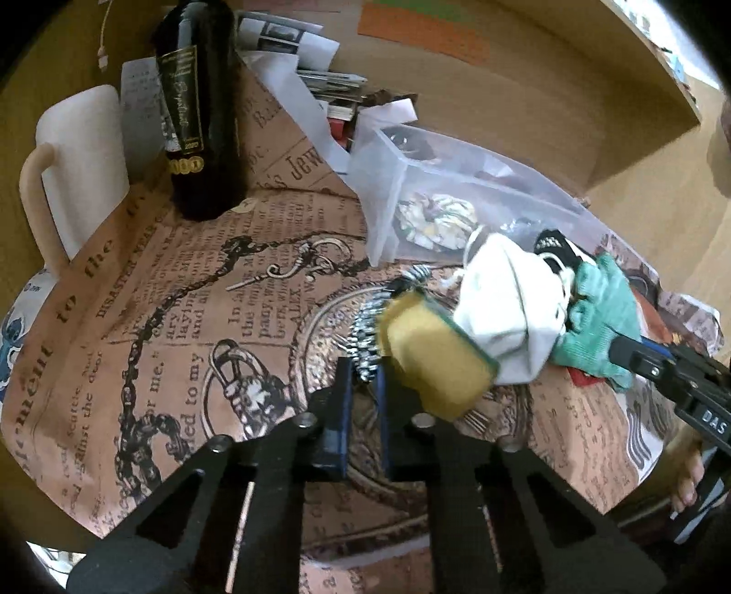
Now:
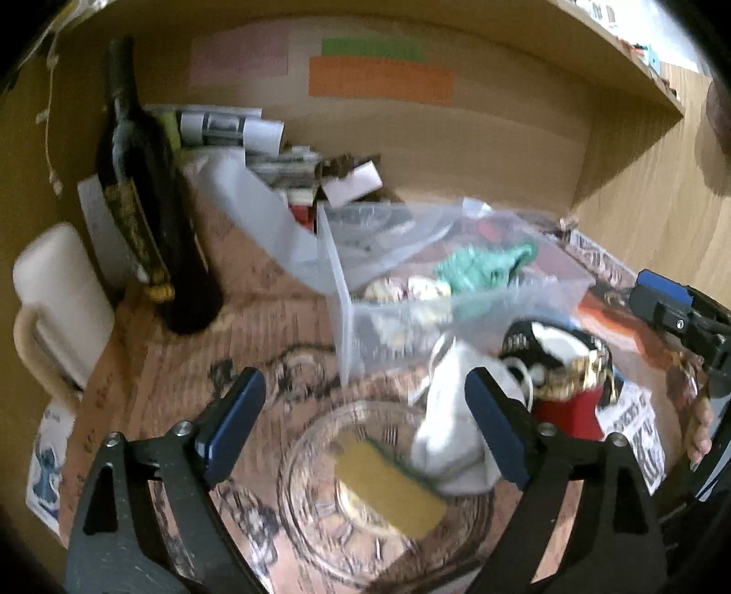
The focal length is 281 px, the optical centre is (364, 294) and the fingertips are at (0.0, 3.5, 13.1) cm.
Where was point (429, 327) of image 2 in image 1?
[457, 230]
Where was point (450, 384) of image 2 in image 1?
[490, 263]
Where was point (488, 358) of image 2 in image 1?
[525, 252]
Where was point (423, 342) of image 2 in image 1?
[452, 241]
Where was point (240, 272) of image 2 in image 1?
[272, 161]
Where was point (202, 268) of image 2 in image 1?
[235, 152]
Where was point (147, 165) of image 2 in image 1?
[205, 47]
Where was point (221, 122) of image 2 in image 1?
[280, 30]
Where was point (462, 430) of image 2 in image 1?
[508, 306]
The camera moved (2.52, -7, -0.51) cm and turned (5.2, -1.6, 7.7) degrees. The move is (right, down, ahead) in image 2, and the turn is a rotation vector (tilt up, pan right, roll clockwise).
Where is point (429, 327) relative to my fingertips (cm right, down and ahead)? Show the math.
Same point in image 1: (457, 230)
Lens distortion: too large to triangulate
Depth by eye ≈ 18.4 cm
Right of the camera = (x − centre x) × depth ÷ focal length = (429 − 364) × 18.4 ÷ 281 = 4.3 cm
Down from the camera = (y − centre y) × depth ÷ focal length = (327 − 294) × 18.4 ÷ 281 = 2.2 cm
From the fingertips = (right, down, depth) − fingertips = (4.3, 2.2, 18.4) − (0.0, 3.5, 13.1) = (4.3, -1.3, 5.3) cm
Is that point where the fingertips would close? no
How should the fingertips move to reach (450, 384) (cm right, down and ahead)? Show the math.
Same point in image 1: (490, 263)
Lens distortion: too large to triangulate
Depth by eye ≈ 15.9 cm
Right of the camera ≈ 5.2 cm
Down from the camera ≈ 5.5 cm
From the fingertips = (right, down, depth) − fingertips = (5.2, 5.5, 15.9) − (0.0, 3.5, 13.1) = (5.2, 2.0, 2.8) cm
Is that point where the fingertips would close? no
